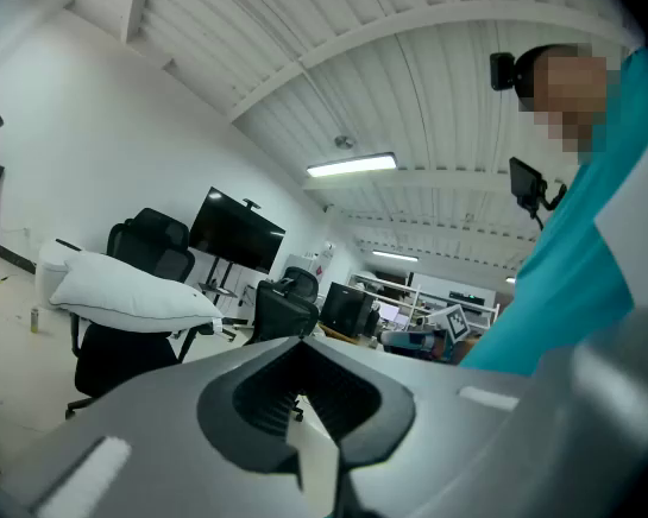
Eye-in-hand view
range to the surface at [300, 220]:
3.41m
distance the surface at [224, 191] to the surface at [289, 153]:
1.21m
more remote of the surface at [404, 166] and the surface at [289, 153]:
the surface at [289, 153]
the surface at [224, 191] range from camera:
2.11m
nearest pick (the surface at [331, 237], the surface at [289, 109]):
the surface at [289, 109]
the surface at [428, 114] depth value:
1.33m
